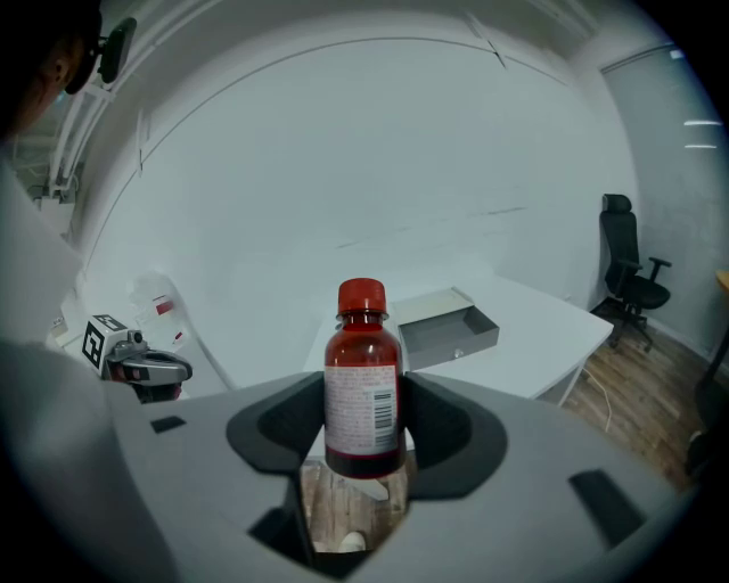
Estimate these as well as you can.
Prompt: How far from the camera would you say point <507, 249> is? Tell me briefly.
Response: It's roughly 25.5 inches from the lens.

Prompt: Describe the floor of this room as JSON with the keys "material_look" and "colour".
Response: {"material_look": "wood planks", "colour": "brown"}

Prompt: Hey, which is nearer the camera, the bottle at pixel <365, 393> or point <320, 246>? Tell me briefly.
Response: That would be the bottle at pixel <365, 393>.

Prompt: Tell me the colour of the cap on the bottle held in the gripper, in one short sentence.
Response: The cap is red.

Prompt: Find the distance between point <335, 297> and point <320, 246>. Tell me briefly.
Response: Straight line: 8.8 inches.

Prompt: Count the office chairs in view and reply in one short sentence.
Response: There is one office chair in view.

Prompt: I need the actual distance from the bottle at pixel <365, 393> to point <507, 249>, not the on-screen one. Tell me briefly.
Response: Roughly 35.2 inches.

